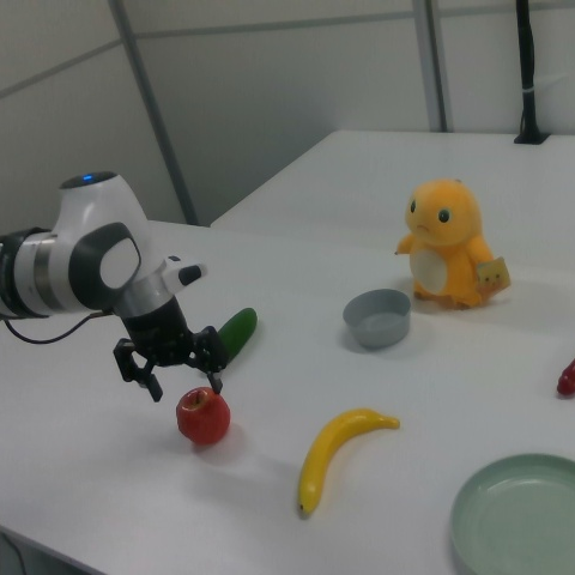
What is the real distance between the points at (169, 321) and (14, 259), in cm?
21.1
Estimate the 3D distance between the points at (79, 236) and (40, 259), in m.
0.049
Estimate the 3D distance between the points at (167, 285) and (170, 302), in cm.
3.4
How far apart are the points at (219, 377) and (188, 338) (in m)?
0.080
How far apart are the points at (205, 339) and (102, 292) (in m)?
0.194
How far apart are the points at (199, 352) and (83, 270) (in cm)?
25.9
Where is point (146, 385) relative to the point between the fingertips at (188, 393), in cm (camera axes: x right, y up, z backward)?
-5.5, 1.5, 1.9
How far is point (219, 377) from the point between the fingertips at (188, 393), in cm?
6.1
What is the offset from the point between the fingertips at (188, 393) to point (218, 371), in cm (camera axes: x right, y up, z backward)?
4.8, 3.4, 2.2
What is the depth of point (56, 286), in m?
0.799
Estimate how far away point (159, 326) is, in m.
0.953
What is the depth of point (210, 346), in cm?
99.0
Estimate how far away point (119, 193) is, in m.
0.869
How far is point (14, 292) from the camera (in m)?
0.817
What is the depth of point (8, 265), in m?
0.814
